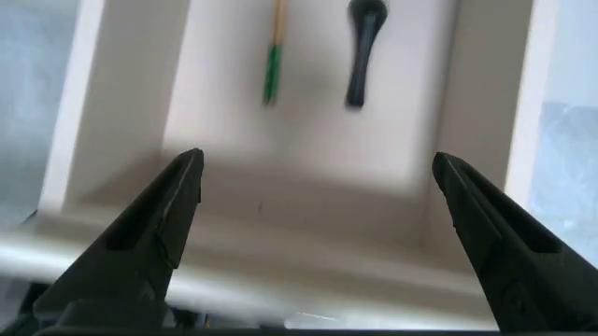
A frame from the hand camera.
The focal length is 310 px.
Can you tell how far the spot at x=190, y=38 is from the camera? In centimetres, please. 36.3
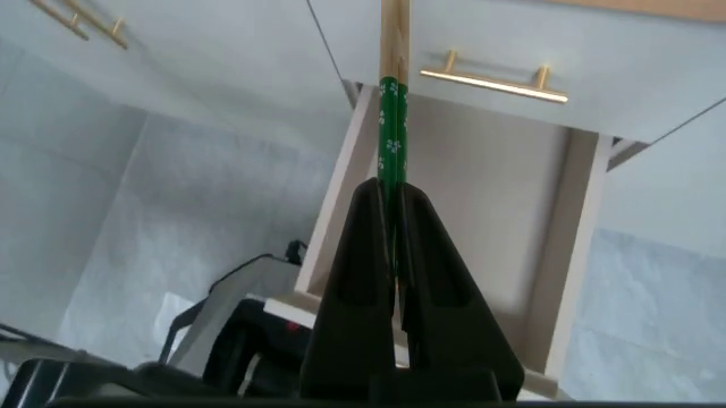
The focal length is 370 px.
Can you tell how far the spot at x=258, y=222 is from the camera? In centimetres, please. 107.8
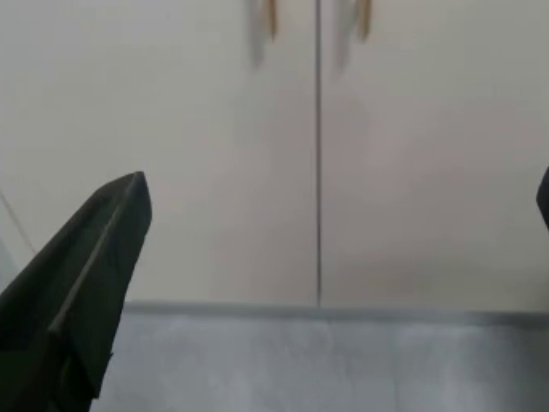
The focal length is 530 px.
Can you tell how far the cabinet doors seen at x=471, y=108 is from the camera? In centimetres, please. 49.7
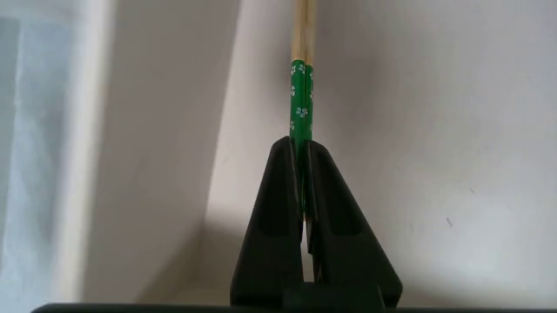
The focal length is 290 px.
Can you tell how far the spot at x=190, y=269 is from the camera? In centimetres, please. 27.8
